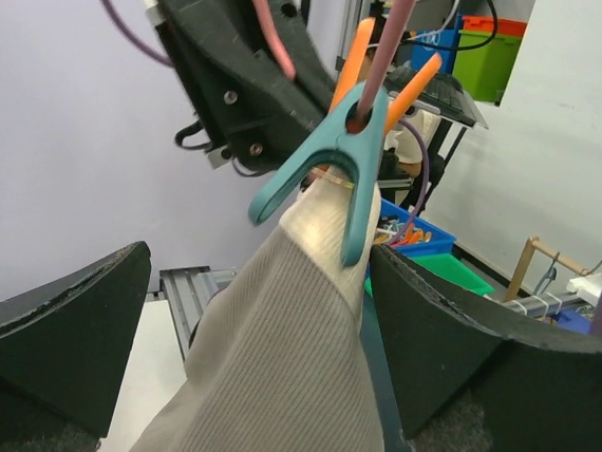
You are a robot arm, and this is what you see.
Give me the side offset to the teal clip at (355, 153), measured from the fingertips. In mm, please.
right 28 millimeters
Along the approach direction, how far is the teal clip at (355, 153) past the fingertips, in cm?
0.7 centimeters
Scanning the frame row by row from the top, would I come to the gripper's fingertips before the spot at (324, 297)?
yes
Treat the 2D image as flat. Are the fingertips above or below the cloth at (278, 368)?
above
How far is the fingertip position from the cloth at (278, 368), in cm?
4.5 centimeters
